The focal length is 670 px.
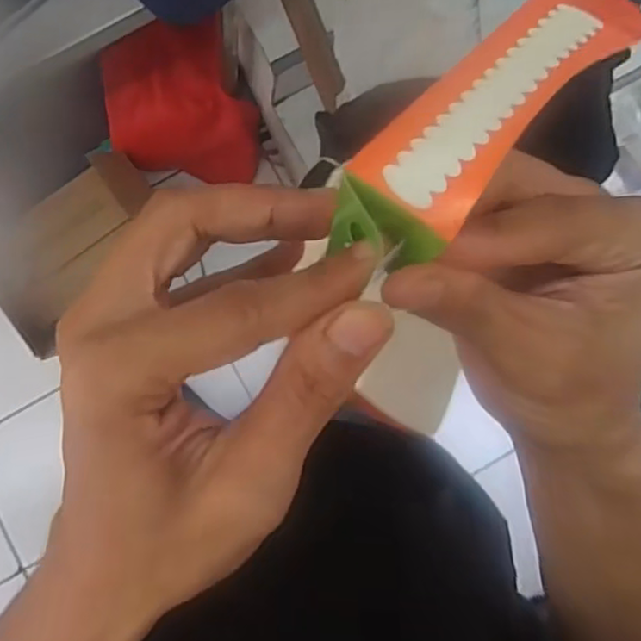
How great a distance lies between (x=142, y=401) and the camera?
0.605 feet

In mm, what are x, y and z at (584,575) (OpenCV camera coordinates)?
(110, 106, 329)

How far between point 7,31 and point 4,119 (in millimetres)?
101

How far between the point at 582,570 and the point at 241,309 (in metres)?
0.223

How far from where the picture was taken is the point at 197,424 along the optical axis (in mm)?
197

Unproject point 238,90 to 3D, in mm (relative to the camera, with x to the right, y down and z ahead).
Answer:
(-165, -458, 1261)

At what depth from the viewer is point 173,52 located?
3.823ft

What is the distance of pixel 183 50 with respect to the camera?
117.0 centimetres

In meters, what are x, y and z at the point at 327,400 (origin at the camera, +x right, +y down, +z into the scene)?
(0.001, 0.021, 0.192)

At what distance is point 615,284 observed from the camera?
8.79 inches

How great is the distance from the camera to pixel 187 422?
195 mm

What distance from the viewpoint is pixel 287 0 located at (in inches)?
36.74

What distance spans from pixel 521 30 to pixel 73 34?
641 mm

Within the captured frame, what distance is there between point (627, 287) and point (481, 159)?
72mm

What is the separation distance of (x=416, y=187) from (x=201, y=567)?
0.405 ft

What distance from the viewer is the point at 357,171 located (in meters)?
0.181

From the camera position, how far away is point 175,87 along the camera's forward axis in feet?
3.975

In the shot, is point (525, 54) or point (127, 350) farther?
point (525, 54)
